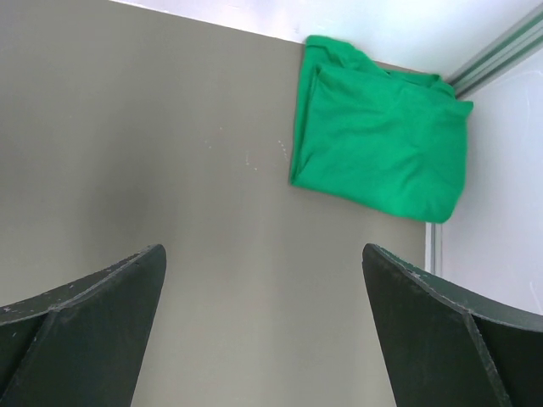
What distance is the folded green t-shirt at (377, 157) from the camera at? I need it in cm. 41.9 cm
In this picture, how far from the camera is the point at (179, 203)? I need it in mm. 394 mm
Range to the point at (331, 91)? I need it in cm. 43.2 cm
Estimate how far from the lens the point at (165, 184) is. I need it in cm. 39.5 cm
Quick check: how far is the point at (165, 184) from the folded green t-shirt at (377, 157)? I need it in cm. 26.4 cm
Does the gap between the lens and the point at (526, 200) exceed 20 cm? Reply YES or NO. YES
